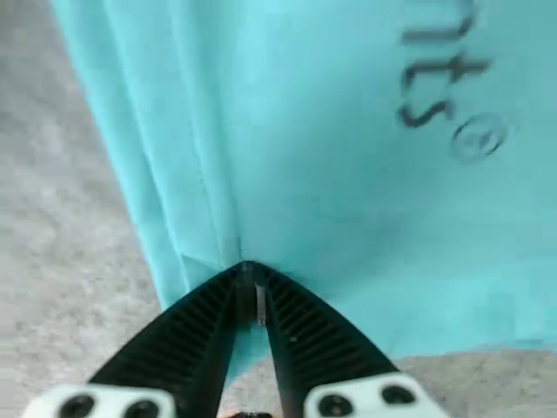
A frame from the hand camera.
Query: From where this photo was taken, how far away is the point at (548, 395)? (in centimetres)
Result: About 18.4 centimetres.
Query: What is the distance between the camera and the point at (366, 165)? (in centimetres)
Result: About 10.4 centimetres.
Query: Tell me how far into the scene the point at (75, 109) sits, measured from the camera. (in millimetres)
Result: About 93 millimetres.
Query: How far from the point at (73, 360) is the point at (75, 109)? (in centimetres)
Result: About 10.8 centimetres.
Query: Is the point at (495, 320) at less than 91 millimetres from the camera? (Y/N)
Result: N.
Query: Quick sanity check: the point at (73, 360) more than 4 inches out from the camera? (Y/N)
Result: Y.
